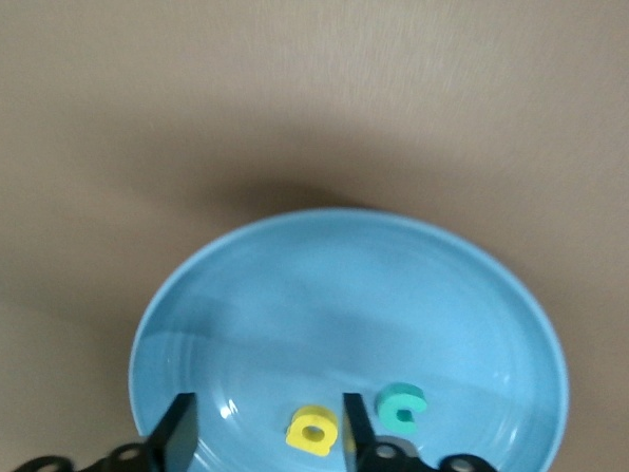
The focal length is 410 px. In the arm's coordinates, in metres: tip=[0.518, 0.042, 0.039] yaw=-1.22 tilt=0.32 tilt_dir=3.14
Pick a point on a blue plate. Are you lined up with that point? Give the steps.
Blue plate: pixel (308, 306)
Spot straight below the gripper: (283, 349)
Offset right in the picture ≈ 0.012 m
Offset up in the picture ≈ 0.024 m
Picture right, in the arm's axes = (cos(yaw), sin(yaw)) = (cos(-1.22), sin(-1.22)) = (0.344, -0.939)
Picture up, in the arm's axes = (-sin(yaw), cos(yaw)) = (0.939, 0.344)
Move = offset right × picture right + offset up × picture up = 0.012 × (0.344, -0.939) + 0.024 × (0.939, 0.344) = (0.027, -0.003) m
Goal = tip + move = (0.518, 0.042) + (0.027, -0.003) = (0.545, 0.039) m
Distance to move = √(0.027² + (-0.003)²) = 0.027 m
Lined up (within 0.02 m)? 0.027 ≥ 0.02, so no
